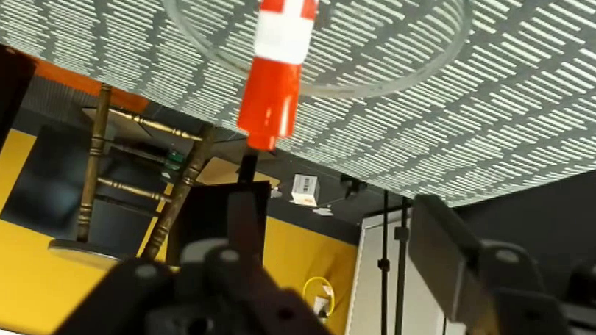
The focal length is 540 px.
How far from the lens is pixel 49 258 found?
2.126 meters

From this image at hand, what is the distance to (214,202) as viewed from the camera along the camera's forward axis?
2.005 m

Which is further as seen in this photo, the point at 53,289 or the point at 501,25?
the point at 53,289

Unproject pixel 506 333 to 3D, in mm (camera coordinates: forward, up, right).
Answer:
(96, -28, 35)

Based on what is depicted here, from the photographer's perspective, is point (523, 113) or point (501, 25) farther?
point (523, 113)

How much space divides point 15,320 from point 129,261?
2266mm

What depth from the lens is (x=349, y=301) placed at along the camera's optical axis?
2675mm

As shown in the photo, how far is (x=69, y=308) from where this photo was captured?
6.962ft

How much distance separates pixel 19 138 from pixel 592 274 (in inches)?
94.33

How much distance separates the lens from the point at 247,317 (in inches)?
3.78

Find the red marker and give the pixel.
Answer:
[287,21]

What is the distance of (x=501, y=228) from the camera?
0.771 metres

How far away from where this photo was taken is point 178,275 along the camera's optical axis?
0.122 m

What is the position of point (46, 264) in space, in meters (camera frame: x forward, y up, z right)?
(2.114, -0.402, -1.031)

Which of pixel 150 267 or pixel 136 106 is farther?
pixel 136 106

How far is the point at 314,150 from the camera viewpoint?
0.437 m

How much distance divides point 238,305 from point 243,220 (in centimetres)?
4.6

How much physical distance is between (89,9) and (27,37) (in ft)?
0.272
